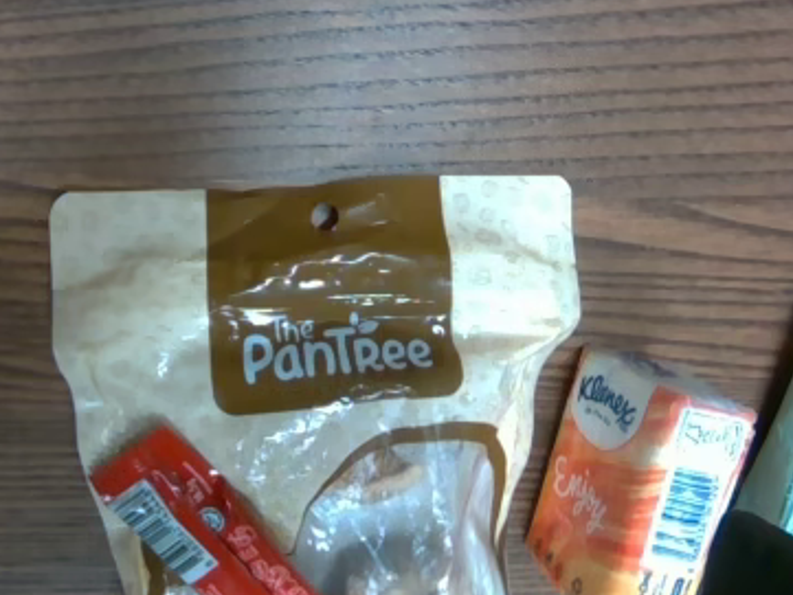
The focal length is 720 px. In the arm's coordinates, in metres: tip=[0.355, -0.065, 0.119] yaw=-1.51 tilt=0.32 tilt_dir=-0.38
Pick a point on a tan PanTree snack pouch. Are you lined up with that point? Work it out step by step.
Tan PanTree snack pouch: at (321, 323)
Where the gripper would land: (262, 359)
Gap right in the picture ≈ 0.018 m
Gap up in the picture ≈ 0.009 m
Picture right, in the arm's axes = (cos(yaw), sin(yaw)) = (cos(-1.51), sin(-1.51)) = (0.061, -0.998)
Picture up, in the arm's axes = (-sin(yaw), cos(yaw)) = (0.998, 0.061)
Move = gap right × picture right + gap up × picture up = 0.018 × (0.061, -0.998) + 0.009 × (0.998, 0.061) = (0.010, -0.017) m
Target = tip + move = (0.355, -0.065) + (0.010, -0.017) = (0.365, -0.082) m
Length of the move = √(0.010² + (-0.017)²) = 0.01972 m
Lined up (within 0.02 m)? 0.01972 < 0.02, so yes
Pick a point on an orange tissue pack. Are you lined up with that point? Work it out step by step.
Orange tissue pack: at (653, 433)
Where the gripper would land: (262, 359)
Gap right in the picture ≈ 0.103 m
Gap up in the picture ≈ -0.017 m
Picture right, in the arm's axes = (cos(yaw), sin(yaw)) = (cos(-1.51), sin(-1.51)) = (0.061, -0.998)
Picture up, in the arm's axes = (-sin(yaw), cos(yaw)) = (0.998, 0.061)
Move = gap right × picture right + gap up × picture up = 0.103 × (0.061, -0.998) + (-0.017) × (0.998, 0.061) = (-0.011, -0.104) m
Target = tip + move = (0.355, -0.065) + (-0.011, -0.104) = (0.344, -0.169) m
Length of the move = √((-0.011)² + (-0.104)²) = 0.105 m
Lined up (within 0.02 m)? 0.105 ≥ 0.02, so no
